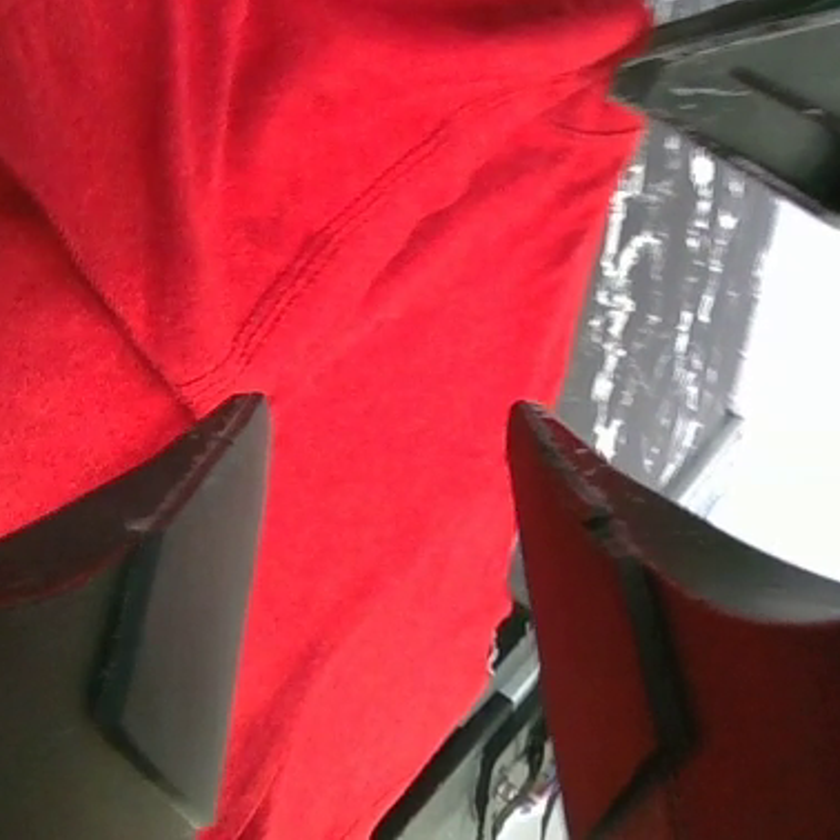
the red cloth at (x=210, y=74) forward separation from the fingertips along the gripper's pointing direction (inches) = 2.6
side shift to align with the red cloth (inches; positive means right) = -1.4
